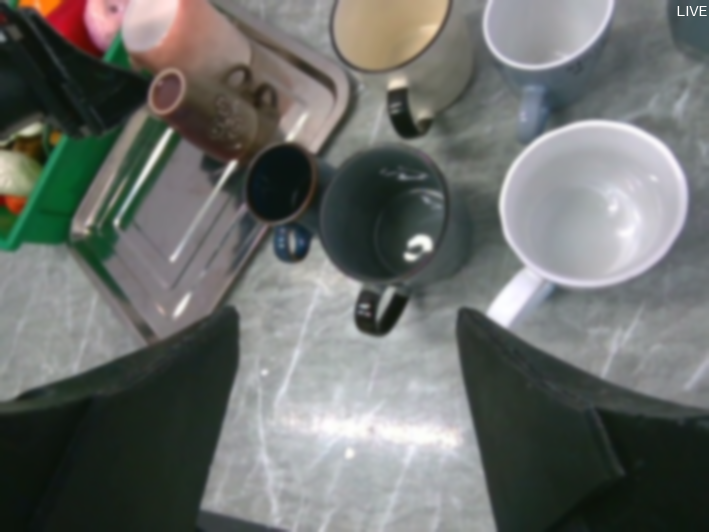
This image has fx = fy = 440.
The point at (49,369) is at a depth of 54cm.
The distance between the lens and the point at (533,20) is 28cm.
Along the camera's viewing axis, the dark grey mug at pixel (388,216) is 35cm out.
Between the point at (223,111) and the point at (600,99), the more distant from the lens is the point at (223,111).
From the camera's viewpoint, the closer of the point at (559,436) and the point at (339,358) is the point at (559,436).
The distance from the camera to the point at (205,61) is 40cm.
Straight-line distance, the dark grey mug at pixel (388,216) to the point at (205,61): 23cm.
